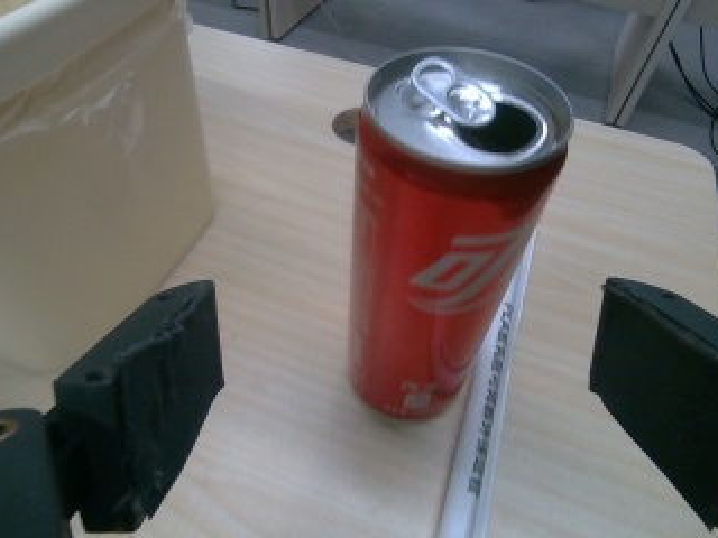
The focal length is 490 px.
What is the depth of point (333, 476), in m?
0.207
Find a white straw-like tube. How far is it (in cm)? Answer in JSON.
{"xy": [488, 393], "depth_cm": 22.5}
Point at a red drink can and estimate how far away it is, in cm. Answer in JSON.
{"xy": [449, 236], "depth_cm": 13.1}
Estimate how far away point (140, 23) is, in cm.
18.4
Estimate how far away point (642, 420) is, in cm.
8.1
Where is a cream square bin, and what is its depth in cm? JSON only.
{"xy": [23, 191], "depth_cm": 16.4}
